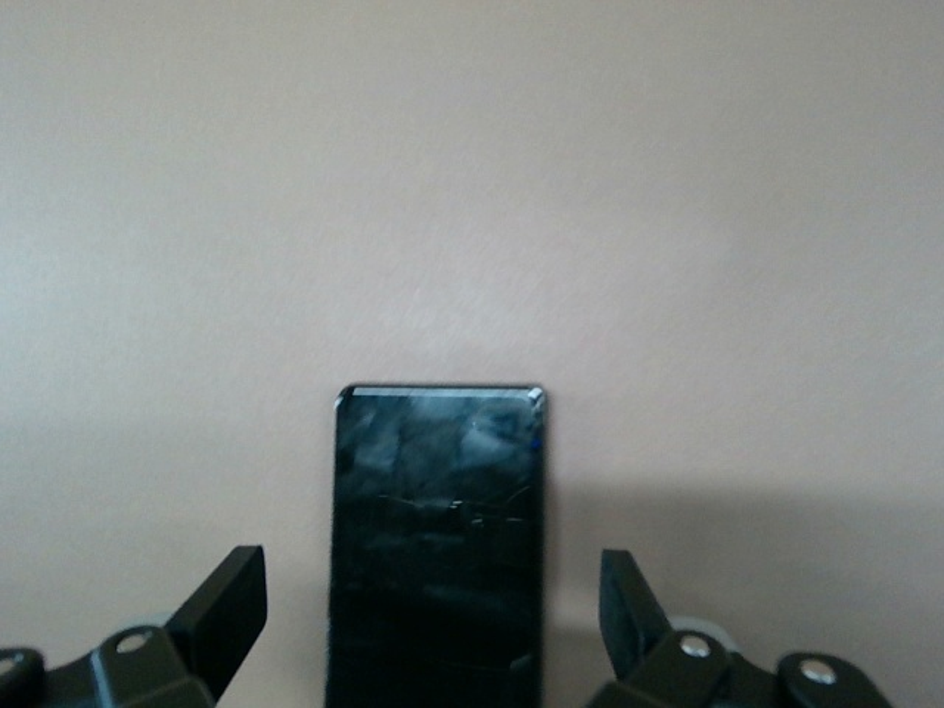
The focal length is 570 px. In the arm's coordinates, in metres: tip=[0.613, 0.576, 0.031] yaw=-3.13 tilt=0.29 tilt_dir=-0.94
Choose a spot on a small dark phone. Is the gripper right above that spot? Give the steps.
Small dark phone: pixel (437, 531)
Where the gripper would land: (457, 543)
Error right in the image ≈ -0.008 m
Error up in the image ≈ 0.004 m
Image right, in the arm's axes = (cos(yaw), sin(yaw)) = (cos(-3.13), sin(-3.13)) = (-1.000, -0.012)
Image up, in the arm's axes = (-sin(yaw), cos(yaw)) = (0.012, -1.000)
Move = error right · image right + error up · image up = -0.008 · (-1.000, -0.012) + 0.004 · (0.012, -1.000) = (0.008, -0.004) m
New position = tip + move = (0.613, 0.576) + (0.008, -0.004) = (0.621, 0.572) m
Distance to move = √(0.008² + (-0.004)²) = 0.009 m
Lined up (within 0.02 m)? 0.009 < 0.02, so yes
